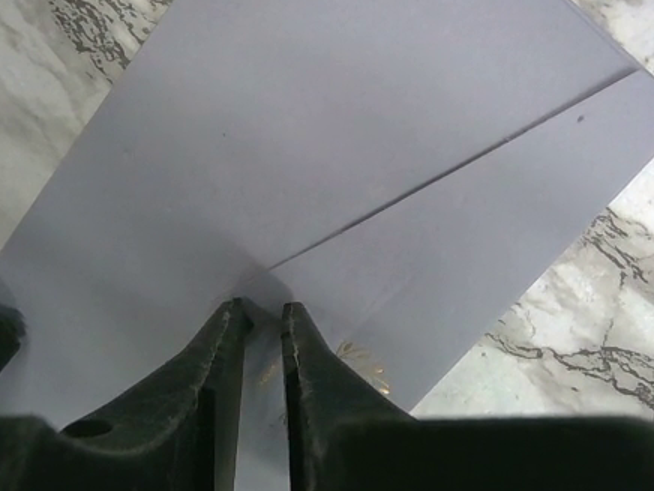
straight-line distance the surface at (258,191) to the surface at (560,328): 9 cm
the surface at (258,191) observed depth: 15 cm
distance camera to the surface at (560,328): 16 cm
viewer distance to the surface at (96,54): 14 cm
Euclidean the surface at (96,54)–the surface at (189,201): 4 cm
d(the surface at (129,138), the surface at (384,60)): 6 cm
